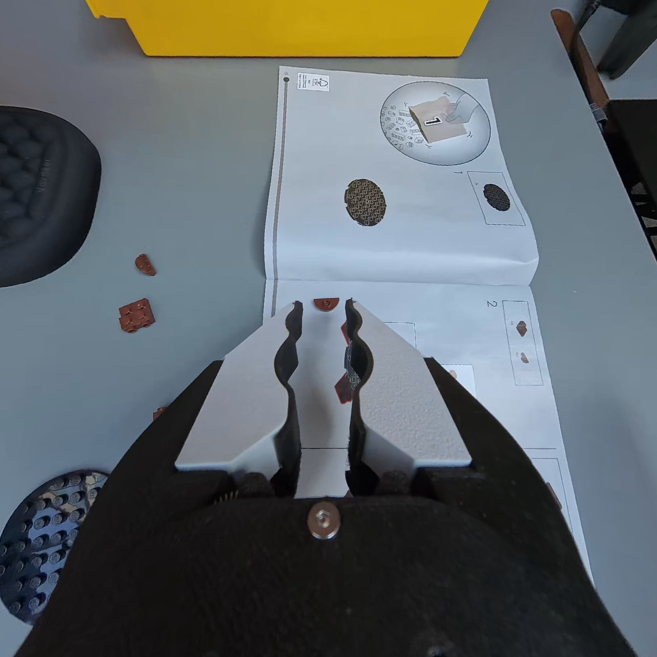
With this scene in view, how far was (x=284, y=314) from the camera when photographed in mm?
120

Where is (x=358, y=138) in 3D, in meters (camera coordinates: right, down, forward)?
(0.023, -0.146, 0.212)

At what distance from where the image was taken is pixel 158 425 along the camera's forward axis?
0.072m

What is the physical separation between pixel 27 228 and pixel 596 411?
35.4 centimetres

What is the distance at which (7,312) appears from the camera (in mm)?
164

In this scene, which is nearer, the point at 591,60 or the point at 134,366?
the point at 134,366

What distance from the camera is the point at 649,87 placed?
244mm

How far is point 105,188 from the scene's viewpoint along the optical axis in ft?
0.623

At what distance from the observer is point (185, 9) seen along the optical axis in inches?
7.69

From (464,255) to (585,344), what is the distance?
97 millimetres

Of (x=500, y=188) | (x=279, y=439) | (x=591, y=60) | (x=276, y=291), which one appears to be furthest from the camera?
(x=591, y=60)

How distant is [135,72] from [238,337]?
9.32 inches

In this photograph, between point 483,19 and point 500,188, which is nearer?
point 500,188

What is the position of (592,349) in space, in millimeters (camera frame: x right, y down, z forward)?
(169, 13, 176)

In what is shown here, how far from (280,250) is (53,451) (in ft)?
0.539

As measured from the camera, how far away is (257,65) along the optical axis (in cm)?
22.8

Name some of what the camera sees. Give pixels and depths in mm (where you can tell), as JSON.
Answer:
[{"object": "brown brick", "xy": [160, 412]}, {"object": "black round studded plate", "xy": [42, 533], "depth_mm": 135}, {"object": "instruction sheet", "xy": [391, 242], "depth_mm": 176}, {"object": "yellow bin", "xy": [302, 25], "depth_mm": 209}, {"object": "brown square plate", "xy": [137, 314], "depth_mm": 162}, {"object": "grey table", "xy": [184, 149], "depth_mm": 202}]

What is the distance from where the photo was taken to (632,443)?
0.531ft
